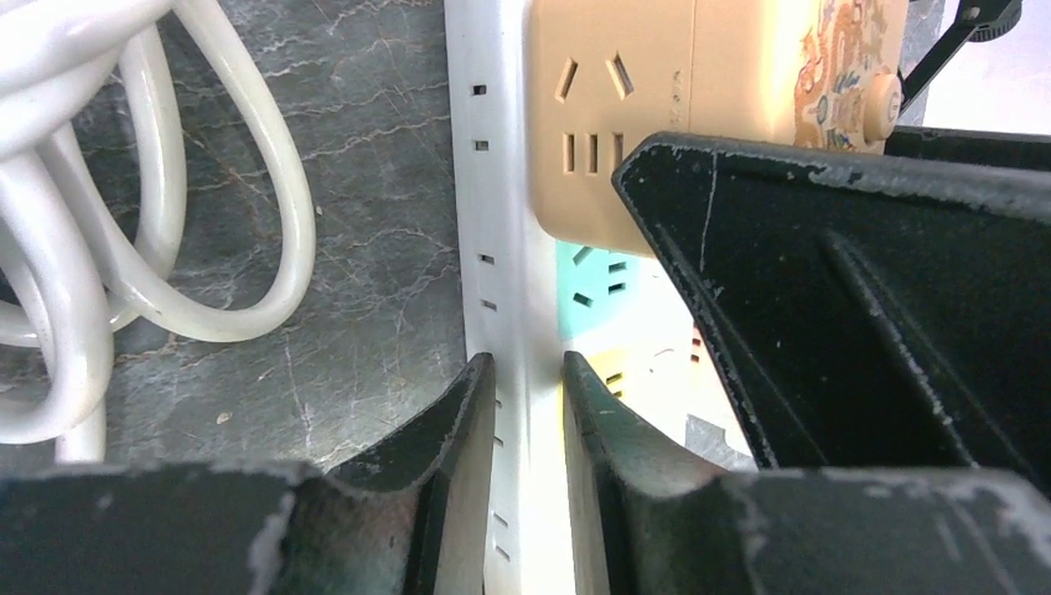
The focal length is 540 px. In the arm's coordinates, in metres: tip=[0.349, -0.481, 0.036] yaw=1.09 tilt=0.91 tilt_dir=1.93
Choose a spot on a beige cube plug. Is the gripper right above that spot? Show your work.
Beige cube plug: at (771, 71)
Going straight down, the gripper lands at: (527, 366)
Error right in the image ≈ -0.007 m, ignoring height (the point only appears right of the landing spot because of the viewpoint)
Error up in the image ≈ 0.068 m
Image right, in the arm's axes = (cos(yaw), sin(yaw)) = (cos(1.09), sin(1.09)) = (0.462, 0.887)
Image up, in the arm's axes = (-sin(yaw), cos(yaw)) = (-0.887, 0.462)
Move = error right × image right + error up × image up = -0.007 × (0.462, 0.887) + 0.068 × (-0.887, 0.462) = (-0.064, 0.025) m
Goal = tip + move = (0.349, -0.481) + (-0.064, 0.025) = (0.285, -0.456) m
Length of the move = √((-0.064)² + 0.025²) = 0.069 m
Lined up (within 0.02 m)? 0.069 ≥ 0.02, so no
